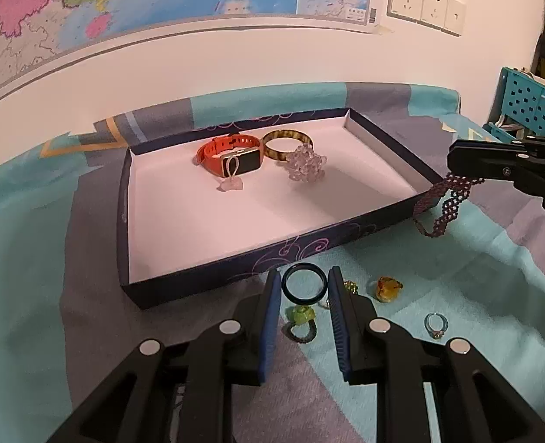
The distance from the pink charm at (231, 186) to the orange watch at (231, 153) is 34 millimeters.
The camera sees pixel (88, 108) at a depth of 281 millimeters.
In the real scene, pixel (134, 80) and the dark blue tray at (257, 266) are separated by 300 millimeters, point to point.
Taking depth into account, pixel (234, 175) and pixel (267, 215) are 57 millimeters apart.
